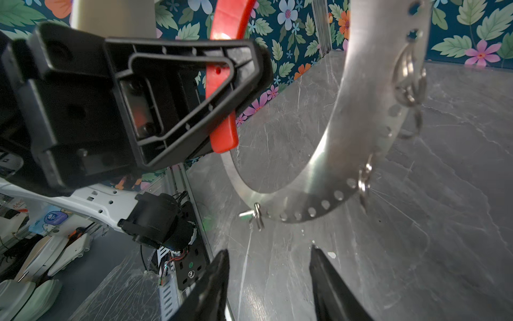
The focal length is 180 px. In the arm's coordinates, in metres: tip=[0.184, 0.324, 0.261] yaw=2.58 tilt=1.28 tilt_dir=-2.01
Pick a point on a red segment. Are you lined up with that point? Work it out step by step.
Red segment: at (232, 10)
Going straight down, the gripper lands at: (334, 313)
Gap right in the image ≈ 0.020 m, ignoring height (the point only appears left of the landing spot because of the viewpoint)
Gap up in the image ≈ 0.070 m
Image right, in the arm's axes = (cos(yaw), sin(yaw)) = (cos(2.58), sin(2.58)) = (-0.846, 0.533)
Image up, in the arm's axes = (-sin(yaw), cos(yaw)) = (-0.533, -0.846)
Move = gap right · image right + gap up · image up = 0.020 · (-0.846, 0.533) + 0.070 · (-0.533, -0.846) = (-0.054, -0.049) m
Goal = tip + move = (0.184, 0.324) + (-0.054, -0.049) = (0.130, 0.275) m
Distance to move = √((-0.054)² + (-0.049)²) = 0.073 m
Lined up (within 0.02 m)? 0.073 ≥ 0.02, so no
